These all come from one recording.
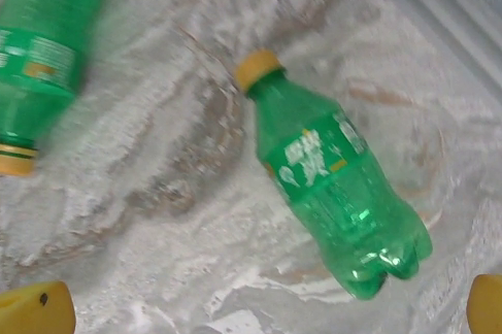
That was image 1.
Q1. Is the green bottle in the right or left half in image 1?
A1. Right

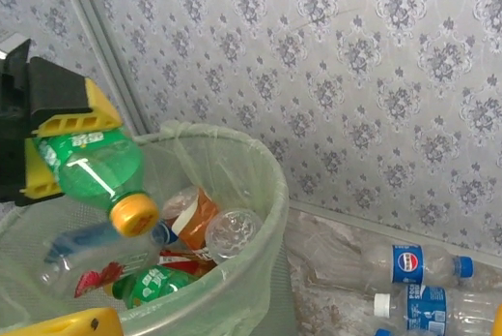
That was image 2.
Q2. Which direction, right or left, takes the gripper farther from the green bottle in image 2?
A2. Right

